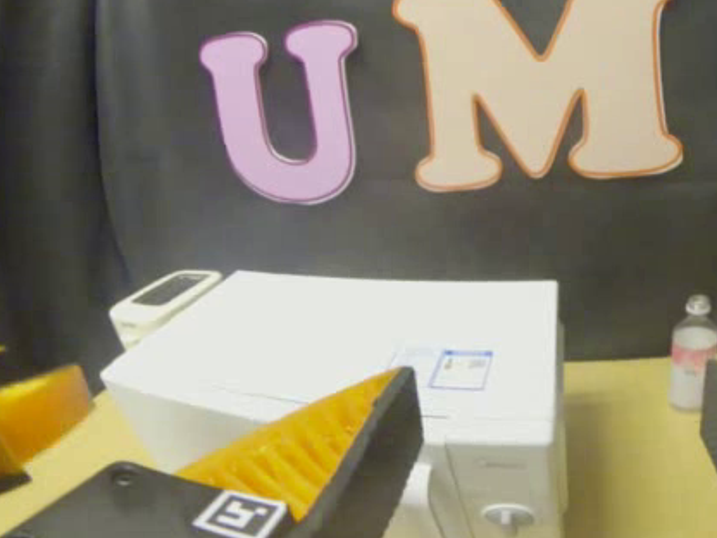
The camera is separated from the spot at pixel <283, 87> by 798 millimeters.
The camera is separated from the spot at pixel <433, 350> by 506 millimeters.
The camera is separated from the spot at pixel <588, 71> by 600 millimeters.
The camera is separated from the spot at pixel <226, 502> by 93 millimeters.
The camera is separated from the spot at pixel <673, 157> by 611 millimeters.
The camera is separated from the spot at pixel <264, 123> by 845 millimeters.
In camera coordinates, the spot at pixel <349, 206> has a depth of 842 millimeters.
